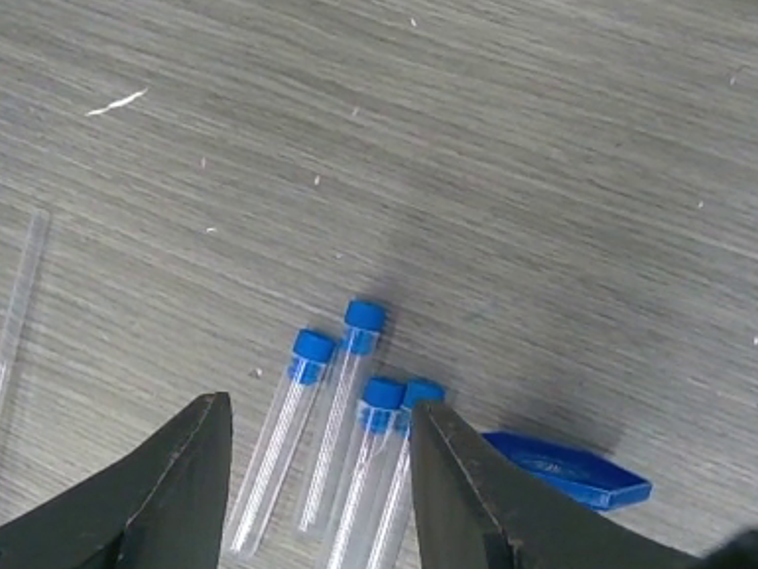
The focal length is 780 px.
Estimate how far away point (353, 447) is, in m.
0.266
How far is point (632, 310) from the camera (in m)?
0.250
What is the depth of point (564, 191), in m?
0.255
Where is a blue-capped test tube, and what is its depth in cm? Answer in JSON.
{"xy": [312, 351], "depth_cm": 26.2}
